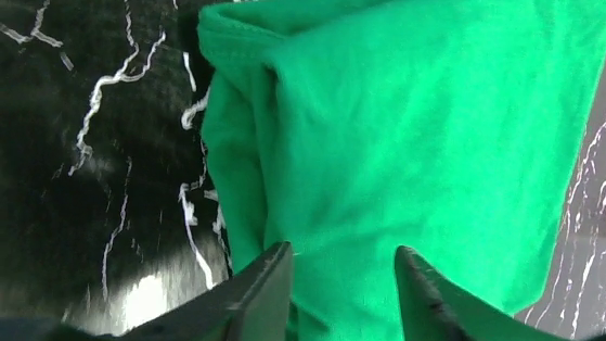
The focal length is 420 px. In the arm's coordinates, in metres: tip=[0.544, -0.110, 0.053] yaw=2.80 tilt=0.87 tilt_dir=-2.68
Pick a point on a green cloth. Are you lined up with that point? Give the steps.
Green cloth: pixel (379, 120)
Spot straight below the gripper: (327, 246)
Offset right in the picture ≈ 0.017 m
Offset up in the picture ≈ 0.045 m
Picture right, in the arm's axes = (cos(yaw), sin(yaw)) = (cos(2.80), sin(2.80)) = (-0.942, 0.335)
Picture up, in the arm's axes = (-sin(yaw), cos(yaw)) = (-0.335, -0.942)
Move = offset right * picture right + offset up * picture up = 0.017 * (-0.942, 0.335) + 0.045 * (-0.335, -0.942) = (-0.031, -0.037) m
Target = tip + move = (0.544, -0.110) + (-0.031, -0.037) = (0.513, -0.147) m
Distance to move = sqrt((-0.031)^2 + (-0.037)^2) = 0.048 m
Lined up (within 0.02 m)? 0.048 >= 0.02, so no
